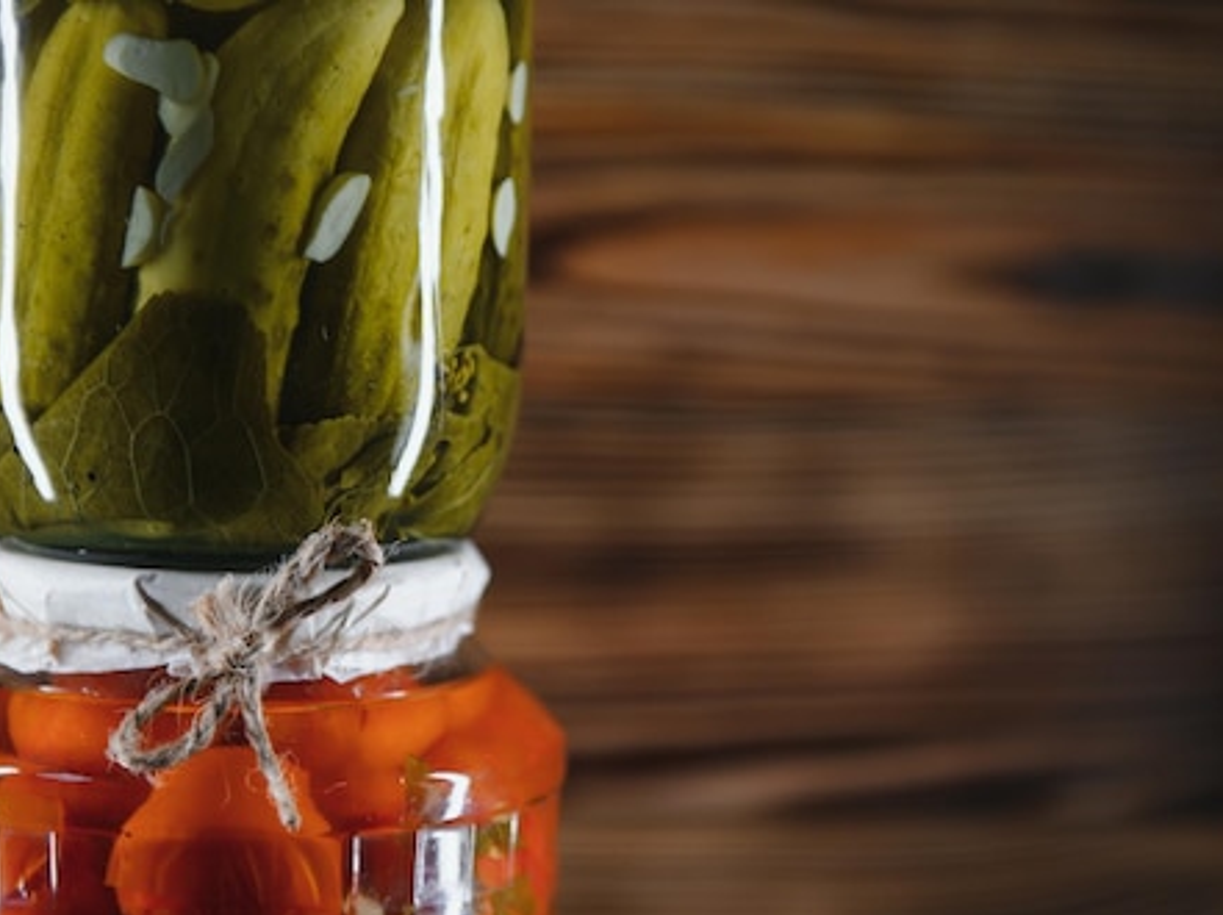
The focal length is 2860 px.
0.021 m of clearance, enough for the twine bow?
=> Nope
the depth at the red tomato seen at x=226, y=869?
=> Roughly 0.468 m.
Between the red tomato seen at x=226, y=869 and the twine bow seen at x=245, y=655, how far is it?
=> Best guess: 0.035 m.
